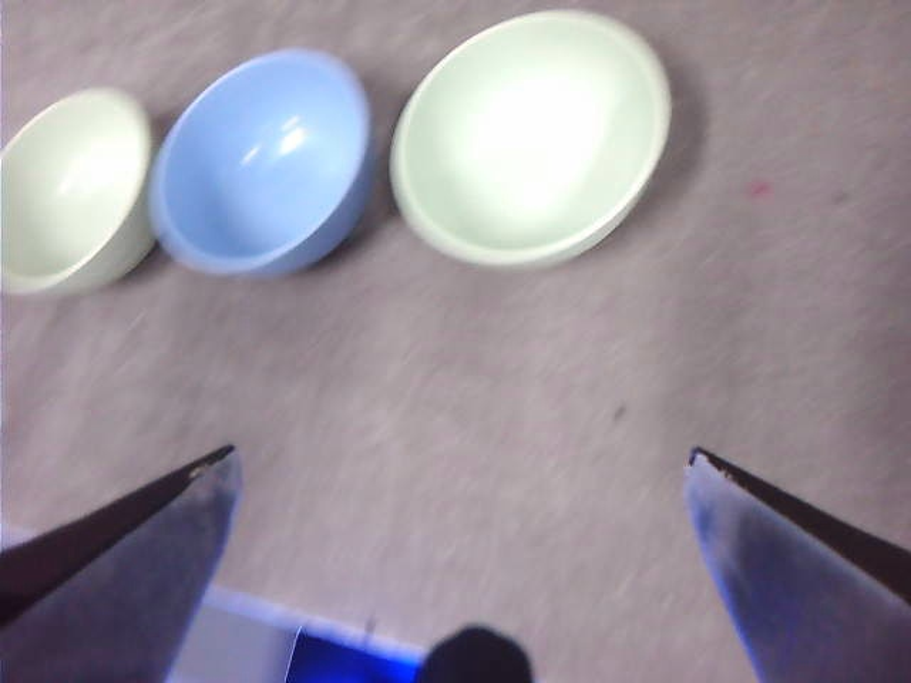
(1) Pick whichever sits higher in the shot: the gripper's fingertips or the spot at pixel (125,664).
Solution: In the shot, the gripper's fingertips appear higher than the spot at pixel (125,664).
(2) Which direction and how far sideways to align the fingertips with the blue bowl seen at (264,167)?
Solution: For the blue bowl seen at (264,167): 134 millimetres left.
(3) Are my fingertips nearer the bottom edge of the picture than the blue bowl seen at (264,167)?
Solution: Yes.
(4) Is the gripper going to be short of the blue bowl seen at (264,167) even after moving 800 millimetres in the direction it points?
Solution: No
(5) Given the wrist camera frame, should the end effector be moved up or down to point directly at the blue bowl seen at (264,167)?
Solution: Move the hand up.
